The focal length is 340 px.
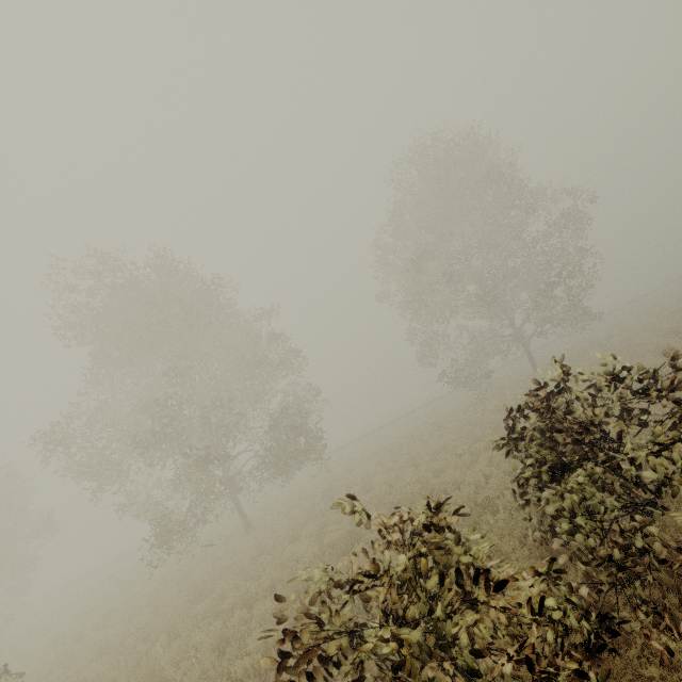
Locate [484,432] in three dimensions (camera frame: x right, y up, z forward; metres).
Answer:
(6.47, -4.11, 15.40)

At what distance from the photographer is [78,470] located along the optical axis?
18281 mm

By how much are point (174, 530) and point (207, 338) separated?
1103 cm

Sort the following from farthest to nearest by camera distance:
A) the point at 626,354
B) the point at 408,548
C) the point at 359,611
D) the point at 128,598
the point at 128,598
the point at 626,354
the point at 359,611
the point at 408,548

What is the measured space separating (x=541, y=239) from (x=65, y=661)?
32.0 meters

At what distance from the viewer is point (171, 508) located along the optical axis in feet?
53.4

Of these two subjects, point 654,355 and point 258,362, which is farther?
point 258,362

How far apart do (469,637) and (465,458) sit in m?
10.6

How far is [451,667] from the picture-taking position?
8.21ft

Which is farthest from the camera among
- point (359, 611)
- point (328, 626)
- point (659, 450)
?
point (359, 611)

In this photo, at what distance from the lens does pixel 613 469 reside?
400 centimetres

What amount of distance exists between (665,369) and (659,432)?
444 inches

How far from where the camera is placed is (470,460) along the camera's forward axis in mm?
12516

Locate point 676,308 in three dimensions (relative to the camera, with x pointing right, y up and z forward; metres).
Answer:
(23.03, 2.23, 23.44)

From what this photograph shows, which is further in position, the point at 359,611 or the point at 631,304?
the point at 631,304

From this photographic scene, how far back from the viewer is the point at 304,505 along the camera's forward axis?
18922mm

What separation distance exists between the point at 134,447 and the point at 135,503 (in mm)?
6629

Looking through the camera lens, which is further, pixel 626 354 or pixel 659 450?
pixel 626 354

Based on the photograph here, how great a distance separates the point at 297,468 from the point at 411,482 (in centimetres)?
937

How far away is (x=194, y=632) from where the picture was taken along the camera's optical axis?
32.0ft

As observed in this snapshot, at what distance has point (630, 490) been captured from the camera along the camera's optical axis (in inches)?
158
